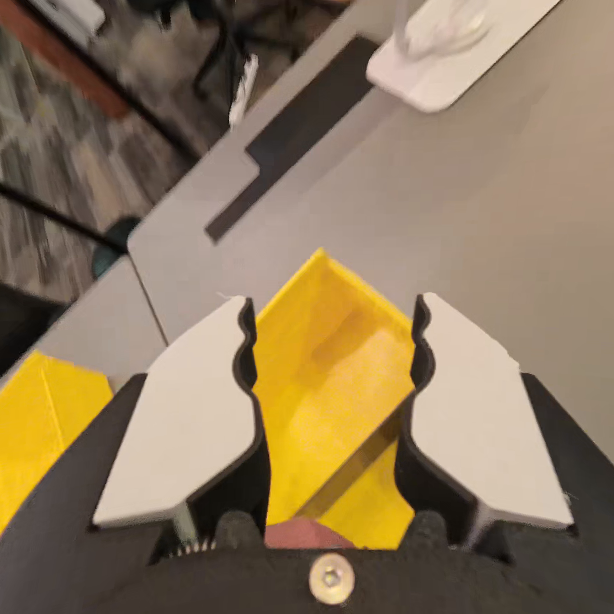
Prompt: Does point (x=79, y=101) appear closer to the camera than point (x=104, y=337) in this picture?
A: Yes B: No
Response: B

Prompt: For point (x=92, y=27) and point (x=83, y=408), how much farther from the camera is the first?
A: 2739 millimetres B: 1734 millimetres C: 695 millimetres D: 1097 millimetres
Response: A

Prompt: I'd like the distance from the camera to point (x=528, y=153).
A: 377 millimetres B: 269 millimetres
Response: A

Prompt: Which of point (x=515, y=149) or point (x=222, y=438) is the shorter distance from the camera?
A: point (x=515, y=149) B: point (x=222, y=438)
Response: B

